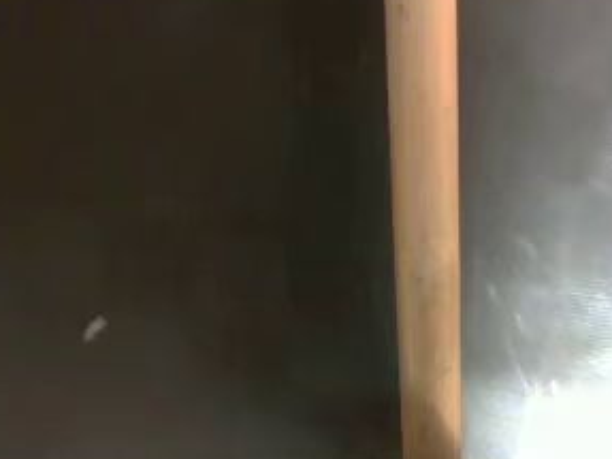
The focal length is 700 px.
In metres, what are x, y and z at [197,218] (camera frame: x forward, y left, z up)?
(0.095, 0.014, 0.001)

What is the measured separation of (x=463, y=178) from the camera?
9.1 cm

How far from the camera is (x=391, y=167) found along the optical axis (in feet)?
0.28

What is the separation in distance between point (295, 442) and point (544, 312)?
42 millimetres

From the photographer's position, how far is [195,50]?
0.09 metres

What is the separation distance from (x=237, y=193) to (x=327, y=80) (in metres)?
0.02

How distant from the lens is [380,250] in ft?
0.31

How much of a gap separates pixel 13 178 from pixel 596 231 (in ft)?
0.25

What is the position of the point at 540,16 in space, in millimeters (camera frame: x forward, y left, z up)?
(85, -29, 27)

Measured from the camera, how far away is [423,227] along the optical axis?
8.3 cm

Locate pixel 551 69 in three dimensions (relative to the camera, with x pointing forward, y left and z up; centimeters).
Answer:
(8.6, -3.1, 2.0)

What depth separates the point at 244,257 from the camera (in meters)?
0.10

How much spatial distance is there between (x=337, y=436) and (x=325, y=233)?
3.1cm

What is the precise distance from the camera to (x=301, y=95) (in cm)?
8.9

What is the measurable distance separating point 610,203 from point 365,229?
1.33 inches

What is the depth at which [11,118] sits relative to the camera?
0.305 feet

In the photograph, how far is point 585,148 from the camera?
3.48 inches
